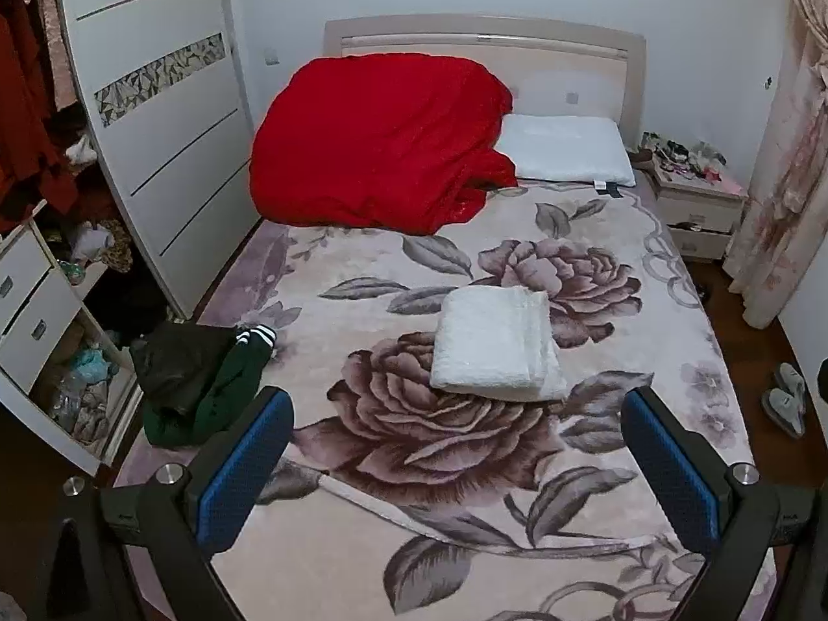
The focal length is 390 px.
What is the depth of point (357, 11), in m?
1.446
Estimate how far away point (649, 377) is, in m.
0.798
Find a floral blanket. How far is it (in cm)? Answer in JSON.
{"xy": [452, 481], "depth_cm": 63.9}
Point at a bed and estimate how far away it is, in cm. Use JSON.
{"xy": [614, 487], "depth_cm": 61.0}
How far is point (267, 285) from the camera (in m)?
1.017
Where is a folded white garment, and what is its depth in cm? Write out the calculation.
Position in the image: (498, 344)
Edge pixels: (434, 343), (556, 343)
Size in pixels = 556 - 434 = 122 px
Real size ~ 24.6 cm
Distance from the camera = focal length * real size / size in pixels = 390 * 24.6 / 122 = 78.6 cm
